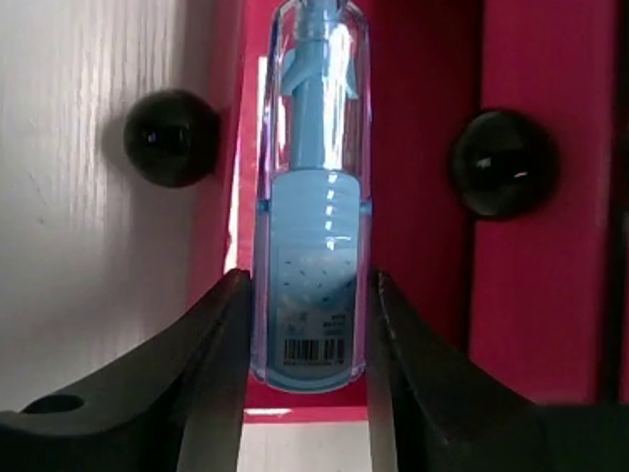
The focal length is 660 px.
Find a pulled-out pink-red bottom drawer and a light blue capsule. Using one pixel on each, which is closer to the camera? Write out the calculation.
Pulled-out pink-red bottom drawer: pixel (229, 135), depth ≈ 19.0 cm
Light blue capsule: pixel (316, 187), depth ≈ 14.2 cm
Comparison: 14.2 < 19.0
Closer: light blue capsule
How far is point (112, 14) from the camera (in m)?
0.221
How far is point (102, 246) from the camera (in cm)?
22.2
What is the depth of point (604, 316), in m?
0.152
